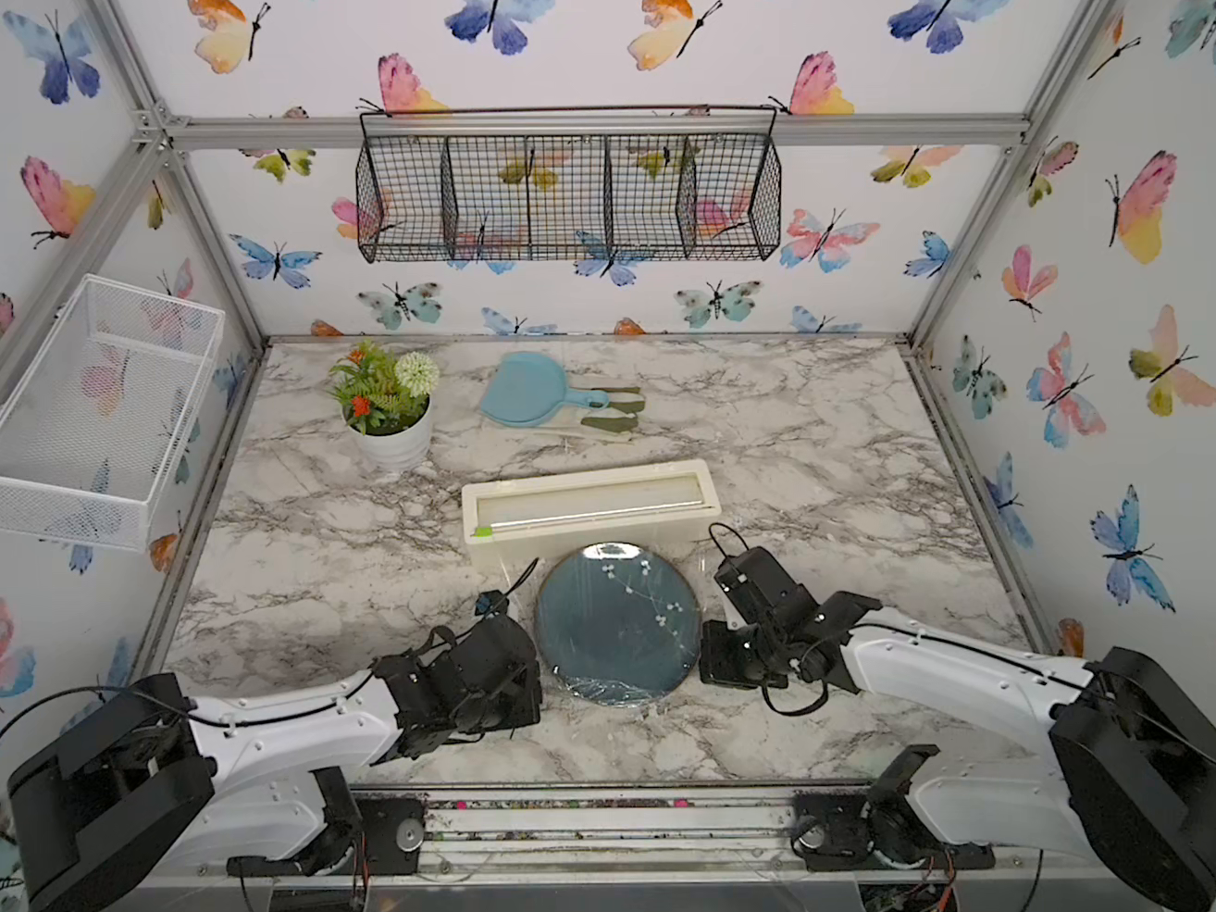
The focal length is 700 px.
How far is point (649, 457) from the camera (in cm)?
107.6
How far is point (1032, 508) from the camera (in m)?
1.020
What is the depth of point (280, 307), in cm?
121.3
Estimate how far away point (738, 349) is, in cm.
122.3
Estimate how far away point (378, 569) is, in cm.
95.6
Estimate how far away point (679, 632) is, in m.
0.876
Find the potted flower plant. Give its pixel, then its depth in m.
(385, 401), 0.904 m
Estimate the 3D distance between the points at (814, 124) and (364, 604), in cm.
89.5
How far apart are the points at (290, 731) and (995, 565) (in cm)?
93.9
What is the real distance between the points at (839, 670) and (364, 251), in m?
0.738
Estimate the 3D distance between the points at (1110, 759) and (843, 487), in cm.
63.4
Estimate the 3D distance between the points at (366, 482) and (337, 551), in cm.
11.6
